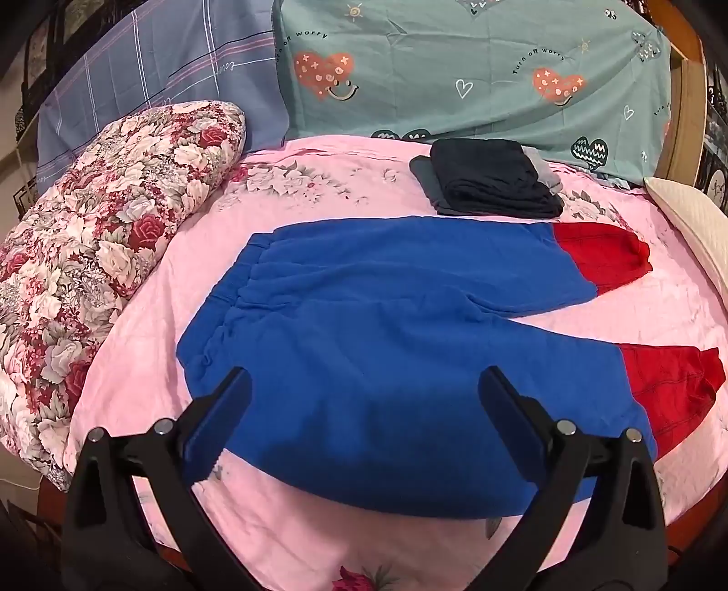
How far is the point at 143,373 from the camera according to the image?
0.716ft

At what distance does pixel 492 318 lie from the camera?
230 mm

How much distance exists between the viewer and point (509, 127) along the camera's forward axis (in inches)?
21.72

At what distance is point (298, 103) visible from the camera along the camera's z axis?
0.598m

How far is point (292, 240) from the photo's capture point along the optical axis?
0.335 metres

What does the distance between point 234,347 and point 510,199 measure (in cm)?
41.8

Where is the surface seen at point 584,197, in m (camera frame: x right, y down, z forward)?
(0.508, -0.213, 0.470)

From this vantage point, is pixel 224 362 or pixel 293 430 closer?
pixel 293 430

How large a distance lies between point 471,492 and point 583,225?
1.387ft

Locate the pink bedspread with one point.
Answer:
[318, 536]

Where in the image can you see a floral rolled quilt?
[91, 254]

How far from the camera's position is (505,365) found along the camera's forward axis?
0.202 metres

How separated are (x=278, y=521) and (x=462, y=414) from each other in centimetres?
14.9

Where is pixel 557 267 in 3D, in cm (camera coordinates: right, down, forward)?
(25.5, -3.0, 30.6)

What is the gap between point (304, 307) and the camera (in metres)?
0.252

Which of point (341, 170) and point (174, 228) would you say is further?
point (341, 170)

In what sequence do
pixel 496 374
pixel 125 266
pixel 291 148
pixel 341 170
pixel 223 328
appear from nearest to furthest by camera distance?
pixel 496 374, pixel 223 328, pixel 125 266, pixel 341 170, pixel 291 148

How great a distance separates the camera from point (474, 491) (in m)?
0.138

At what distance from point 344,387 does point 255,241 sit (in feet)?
0.757
